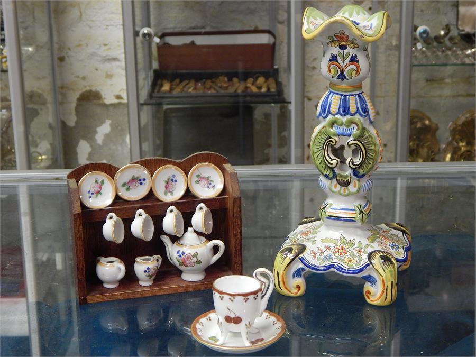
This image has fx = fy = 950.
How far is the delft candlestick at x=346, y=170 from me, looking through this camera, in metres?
The delft candlestick at x=346, y=170 sits about 0.650 metres away.

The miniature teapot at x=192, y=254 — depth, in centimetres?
That's 65.3 centimetres.

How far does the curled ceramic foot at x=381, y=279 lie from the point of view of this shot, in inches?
24.5 inches.

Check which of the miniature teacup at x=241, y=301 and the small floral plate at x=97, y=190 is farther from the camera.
It's the small floral plate.

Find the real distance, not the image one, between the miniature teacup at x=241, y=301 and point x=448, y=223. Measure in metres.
Looks like 0.285 metres.

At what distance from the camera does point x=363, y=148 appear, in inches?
It's about 25.0 inches away.

